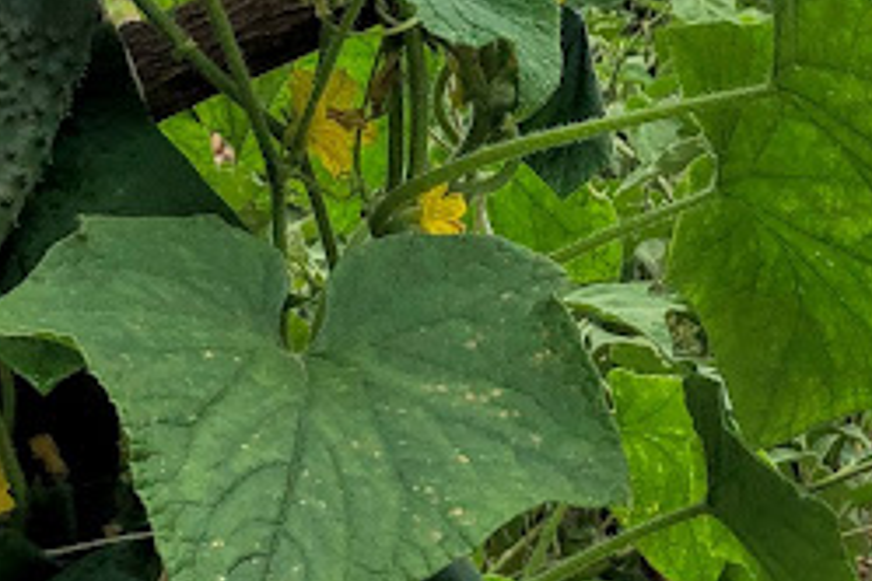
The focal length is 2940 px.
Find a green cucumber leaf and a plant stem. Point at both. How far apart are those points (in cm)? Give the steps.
Green cucumber leaf: at (323, 421), depth ~ 78.5 cm
Plant stem: at (551, 141), depth ~ 87.6 cm
Offset in the image plane ~ 9.2 cm
Depth offset = 87.6 - 78.5 = 9.1 cm
Total distance = sqrt(offset in the image plane**2 + depth offset**2) = sqrt(9.2**2 + 9.1**2) = 12.9 cm
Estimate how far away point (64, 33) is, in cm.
87.6
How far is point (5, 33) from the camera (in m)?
0.875
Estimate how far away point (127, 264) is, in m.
0.807
